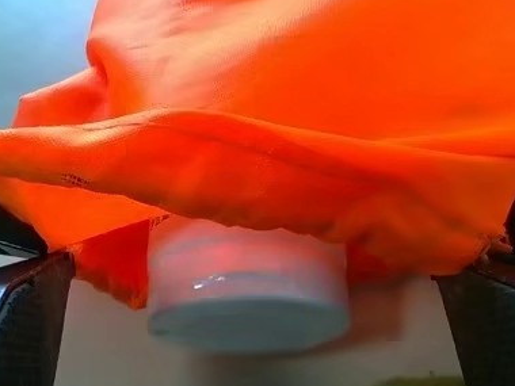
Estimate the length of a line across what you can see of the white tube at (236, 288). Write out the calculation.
Real size ≈ 3.4 cm
Edge pixels: (150, 281), (347, 298)
Apparent size = √((347 - 150)² + (298 - 281)²) = 198 px
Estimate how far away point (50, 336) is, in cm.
8.6
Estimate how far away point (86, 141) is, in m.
0.07
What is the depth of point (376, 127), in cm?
7.9
